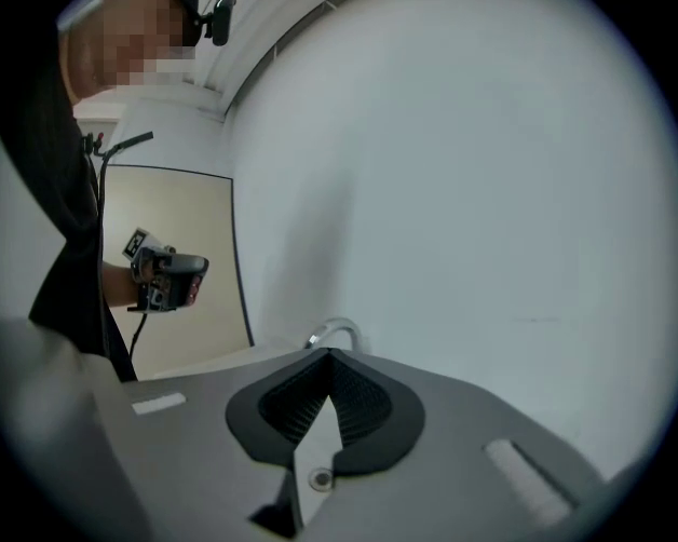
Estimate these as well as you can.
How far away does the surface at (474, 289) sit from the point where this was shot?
23.8 centimetres.
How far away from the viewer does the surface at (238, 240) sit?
90.1 centimetres.
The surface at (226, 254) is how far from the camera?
88.3 centimetres.
